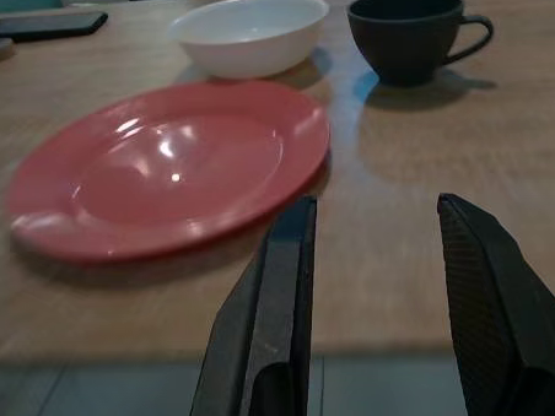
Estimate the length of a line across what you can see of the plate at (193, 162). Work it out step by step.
Real span ≈ 20.2 cm
Endpoints: (8, 213), (328, 125)
Apparent span = √((328 - 8)² + (213 - 125)²) = 332 px
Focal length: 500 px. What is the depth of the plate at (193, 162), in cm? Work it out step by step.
Distance from the camera = focal length · real span / apparent span = 500 · 20.2 / 332 = 30.4 cm
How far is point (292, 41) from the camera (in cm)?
44.6
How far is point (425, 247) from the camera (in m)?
0.253
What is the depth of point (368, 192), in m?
0.299
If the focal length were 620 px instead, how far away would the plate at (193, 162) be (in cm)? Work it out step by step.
Distance from the camera = focal length · real span / apparent span = 620 · 20.2 / 332 = 37.7 cm
